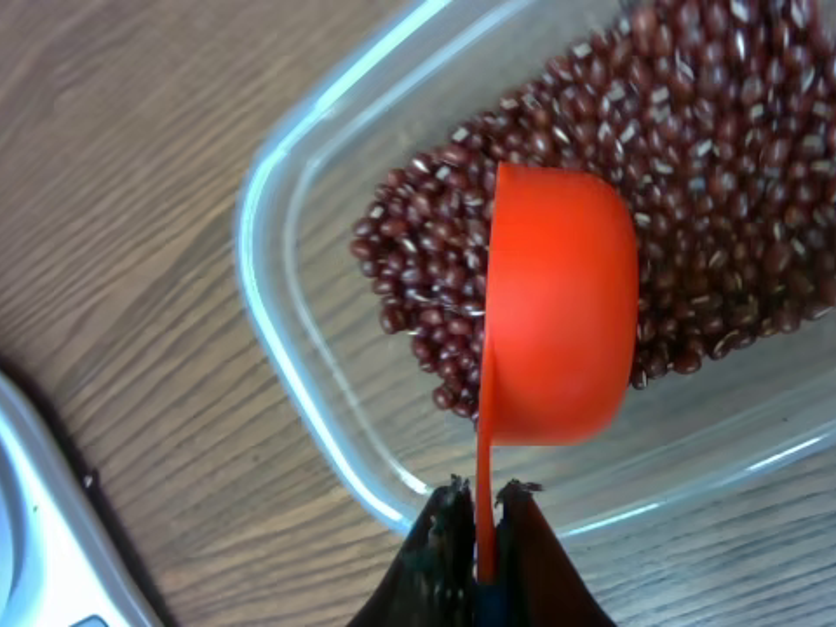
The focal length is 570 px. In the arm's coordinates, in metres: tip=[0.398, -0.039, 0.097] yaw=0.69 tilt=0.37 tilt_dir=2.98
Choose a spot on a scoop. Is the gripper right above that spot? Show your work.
Scoop: pixel (563, 262)
Spot straight below the gripper: (573, 368)
Gap right in the image ≈ 0.008 m
Gap up in the image ≈ 0.041 m
Image right, in the arm's axes = (cos(yaw), sin(yaw)) = (cos(0.69), sin(0.69)) = (0.771, 0.637)
Image up, in the arm's axes = (-sin(yaw), cos(yaw)) = (-0.637, 0.771)
Move = gap right · image right + gap up · image up = 0.008 · (0.771, 0.637) + 0.041 · (-0.637, 0.771) = (-0.020, 0.037) m
Target = tip + move = (0.398, -0.039) + (-0.020, 0.037) = (0.378, -0.002) m
Distance to move = √((-0.020)² + 0.037²) = 0.042 m
Lined up (within 0.02 m)? 0.042 ≥ 0.02, so no
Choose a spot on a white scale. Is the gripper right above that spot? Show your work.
White scale: pixel (49, 577)
Spot straight below the gripper: (573, 368)
Gap right in the image ≈ -0.226 m
Gap up in the image ≈ -0.108 m
Image right, in the arm's axes = (cos(yaw), sin(yaw)) = (cos(0.69), sin(0.69)) = (0.771, 0.637)
Image up, in the arm's axes = (-sin(yaw), cos(yaw)) = (-0.637, 0.771)
Move = gap right · image right + gap up · image up = -0.226 · (0.771, 0.637) + (-0.108) · (-0.637, 0.771) = (-0.105, -0.227) m
Target = tip + move = (0.398, -0.039) + (-0.105, -0.227) = (0.293, -0.266) m
Distance to move = √((-0.105)² + (-0.227)²) = 0.250 m
Lined up (within 0.02 m)? 0.250 ≥ 0.02, so no
